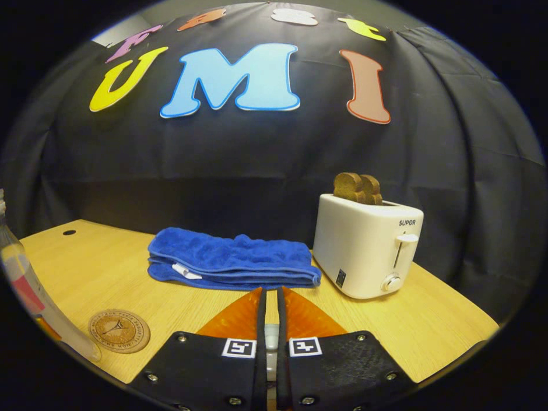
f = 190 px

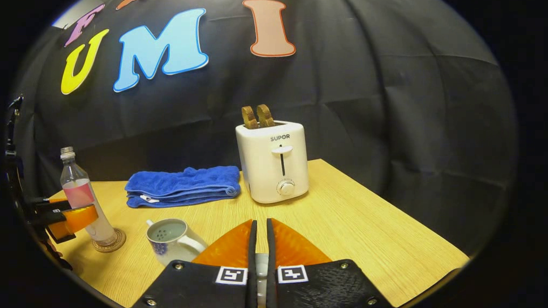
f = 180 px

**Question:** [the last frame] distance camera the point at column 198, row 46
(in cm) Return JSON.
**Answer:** {"estimate_cm": 39.8}

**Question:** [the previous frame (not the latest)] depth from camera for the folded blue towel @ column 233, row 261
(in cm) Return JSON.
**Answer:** {"estimate_cm": 29.5}

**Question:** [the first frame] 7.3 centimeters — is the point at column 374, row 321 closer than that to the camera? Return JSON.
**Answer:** {"estimate": false}

